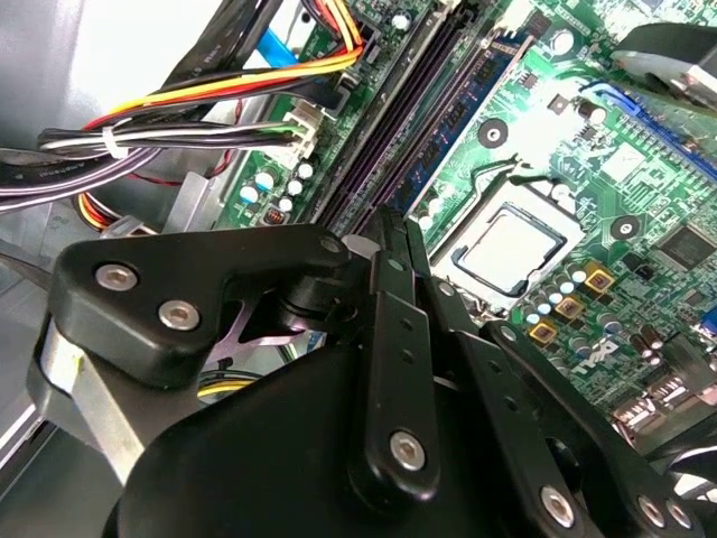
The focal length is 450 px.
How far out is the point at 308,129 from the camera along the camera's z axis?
0.161 metres

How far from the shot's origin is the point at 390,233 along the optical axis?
0.500ft

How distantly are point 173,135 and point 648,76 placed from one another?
145 mm

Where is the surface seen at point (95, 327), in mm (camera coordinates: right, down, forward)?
(-41, 10, 69)

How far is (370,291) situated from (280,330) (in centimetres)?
2.5

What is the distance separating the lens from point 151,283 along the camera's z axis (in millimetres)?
77

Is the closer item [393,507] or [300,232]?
[393,507]

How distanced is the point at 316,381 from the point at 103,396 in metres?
0.034

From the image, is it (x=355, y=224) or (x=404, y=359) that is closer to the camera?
(x=404, y=359)

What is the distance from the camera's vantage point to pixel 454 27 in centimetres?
15.2

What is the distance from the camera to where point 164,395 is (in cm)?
7.3

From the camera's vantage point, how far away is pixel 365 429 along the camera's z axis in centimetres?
6.5

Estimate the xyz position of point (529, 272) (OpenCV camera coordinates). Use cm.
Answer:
(7.9, 0.3, 20.3)

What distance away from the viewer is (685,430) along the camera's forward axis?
18.7 centimetres

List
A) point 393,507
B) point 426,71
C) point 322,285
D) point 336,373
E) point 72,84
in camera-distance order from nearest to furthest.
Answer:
point 393,507 → point 336,373 → point 322,285 → point 426,71 → point 72,84

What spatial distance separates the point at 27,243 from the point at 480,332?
0.169 metres

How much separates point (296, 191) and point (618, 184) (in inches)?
5.32

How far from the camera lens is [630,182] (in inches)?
7.24

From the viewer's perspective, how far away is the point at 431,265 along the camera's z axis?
205 millimetres

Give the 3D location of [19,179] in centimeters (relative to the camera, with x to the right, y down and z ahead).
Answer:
(-9.9, -2.5, 12.9)

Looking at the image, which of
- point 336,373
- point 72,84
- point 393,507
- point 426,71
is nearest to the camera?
point 393,507

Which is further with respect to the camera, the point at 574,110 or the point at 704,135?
the point at 574,110

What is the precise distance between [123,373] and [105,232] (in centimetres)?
12.9
